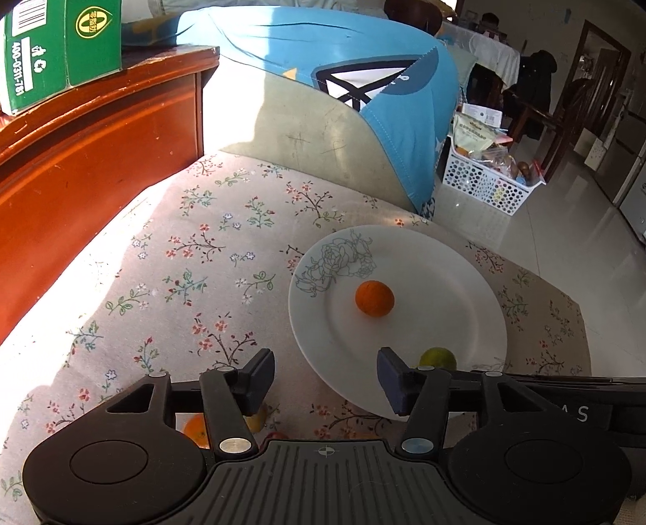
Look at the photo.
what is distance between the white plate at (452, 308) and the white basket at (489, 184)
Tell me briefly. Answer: Somewhere around 103.6 centimetres.
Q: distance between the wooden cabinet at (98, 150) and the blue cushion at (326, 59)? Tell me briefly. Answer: Roughly 26.4 centimetres in a straight line.
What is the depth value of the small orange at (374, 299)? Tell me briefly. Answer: Estimated at 25.5 centimetres.
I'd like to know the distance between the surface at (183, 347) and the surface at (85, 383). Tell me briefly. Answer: About 9.3 centimetres, straight-line.
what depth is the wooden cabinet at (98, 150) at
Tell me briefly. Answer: Estimated at 24.7 centimetres.
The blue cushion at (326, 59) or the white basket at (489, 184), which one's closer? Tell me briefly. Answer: The nearer one is the blue cushion.
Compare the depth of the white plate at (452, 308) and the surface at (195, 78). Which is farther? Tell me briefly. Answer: The surface at (195, 78) is deeper.
